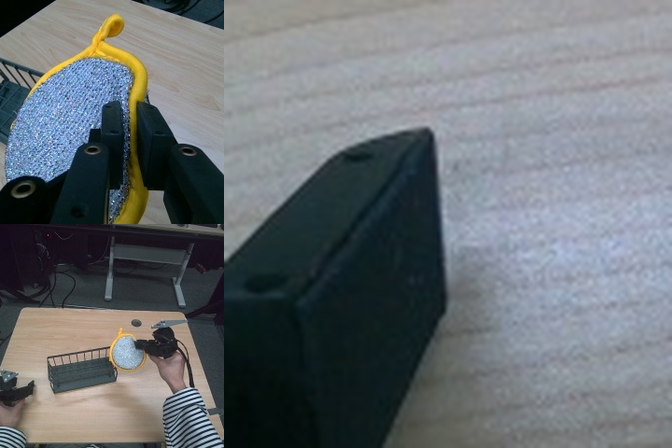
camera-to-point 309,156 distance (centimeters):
13
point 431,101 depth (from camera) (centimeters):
13
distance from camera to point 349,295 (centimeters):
8
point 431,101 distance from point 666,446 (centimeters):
6
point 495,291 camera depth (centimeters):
11
